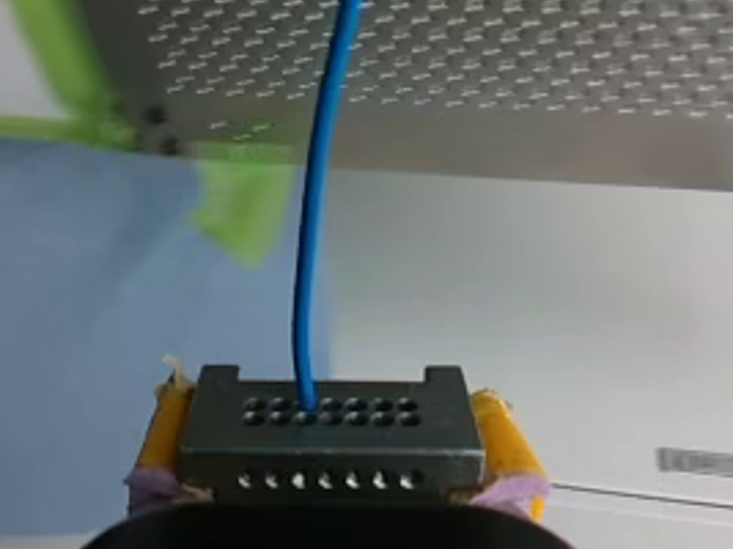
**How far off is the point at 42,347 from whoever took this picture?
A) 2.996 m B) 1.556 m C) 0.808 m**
C

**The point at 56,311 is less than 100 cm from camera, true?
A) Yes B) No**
A

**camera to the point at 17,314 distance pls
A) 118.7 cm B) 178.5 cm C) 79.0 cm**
C

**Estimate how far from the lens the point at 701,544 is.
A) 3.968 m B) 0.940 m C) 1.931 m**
B

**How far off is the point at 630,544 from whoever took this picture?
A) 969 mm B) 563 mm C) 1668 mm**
A

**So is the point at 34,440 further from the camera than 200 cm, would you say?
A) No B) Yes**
A

